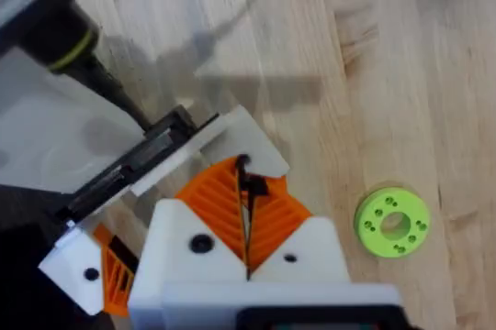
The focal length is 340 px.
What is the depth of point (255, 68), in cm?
37.9
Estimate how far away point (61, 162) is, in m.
0.173
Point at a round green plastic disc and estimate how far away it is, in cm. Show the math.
Pixel: (393, 219)
Endpoints: (355, 222), (429, 222)
Size in pixels = 429 - 355 = 74 px
True size ~ 9.0 cm
Depth = focal length * true size / size in pixels = 340 * 9.0 / 74 = 41.4 cm
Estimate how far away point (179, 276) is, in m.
0.123
